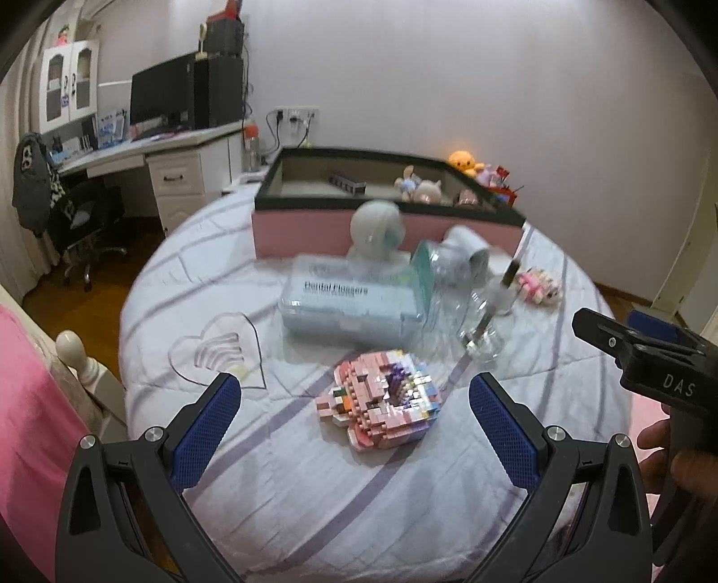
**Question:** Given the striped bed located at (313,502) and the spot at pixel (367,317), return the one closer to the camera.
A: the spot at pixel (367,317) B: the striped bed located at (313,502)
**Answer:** B

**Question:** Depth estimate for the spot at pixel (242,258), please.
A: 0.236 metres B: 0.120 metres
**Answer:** A

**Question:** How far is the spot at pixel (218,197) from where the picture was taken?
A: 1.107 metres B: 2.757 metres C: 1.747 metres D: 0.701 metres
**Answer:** A

